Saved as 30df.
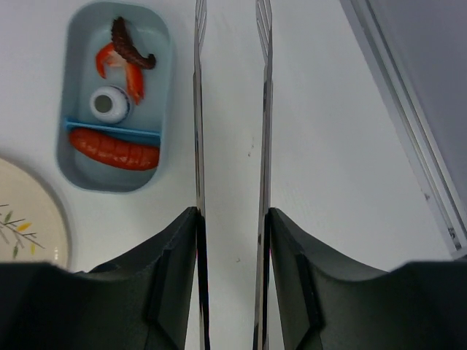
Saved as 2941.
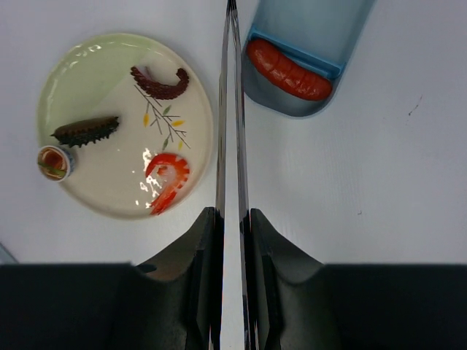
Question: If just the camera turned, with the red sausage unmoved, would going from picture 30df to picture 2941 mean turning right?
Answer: no

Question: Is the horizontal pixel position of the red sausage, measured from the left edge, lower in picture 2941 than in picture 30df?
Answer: no

